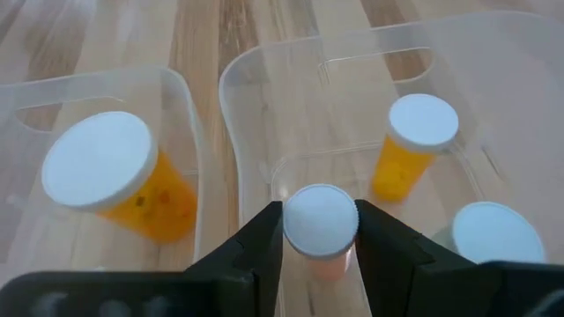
- Is the point at (233,218) farther from the camera than the point at (123,214)?
= Yes
- Which one is closer up, the point at (239,170) or the point at (50,26)?
= point at (239,170)
- Is the point at (303,216) or is the point at (140,299) the farther one from the camera?
= point at (303,216)
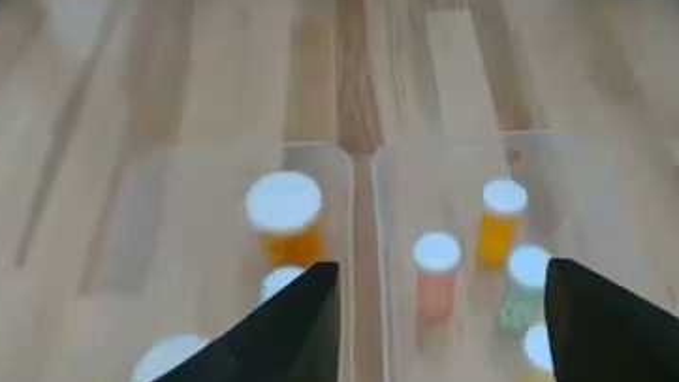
- Is the point at (610,377) farther from the camera than the point at (634,110)?
= No
- Which one is closer up, the point at (36,192) or the point at (230,364)?
= point at (230,364)
- Is the point at (647,98) or is the point at (279,343) the farther one from the camera?
= point at (647,98)
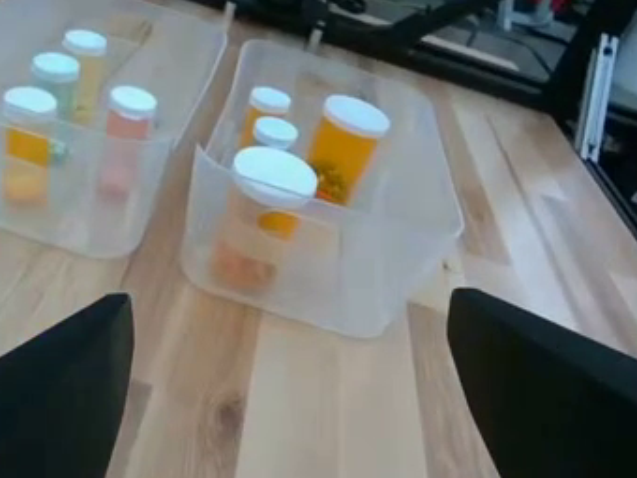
- Is the point at (418,165) farther from the camera than the point at (87,272)?
= Yes
- Which one is closer up, the point at (109,23) or the point at (566,85)?
= point at (109,23)
- Is the point at (45,462) or is the point at (233,362) the farther one from the camera?
= point at (233,362)
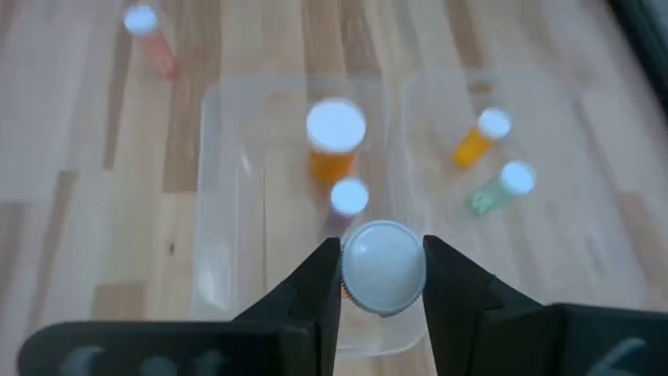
- Which one is closer up, the point at (618,234) or the point at (112,266)?
= point at (112,266)
- Is the point at (566,288) or is the point at (240,71) the farther one from the camera?
= point at (240,71)
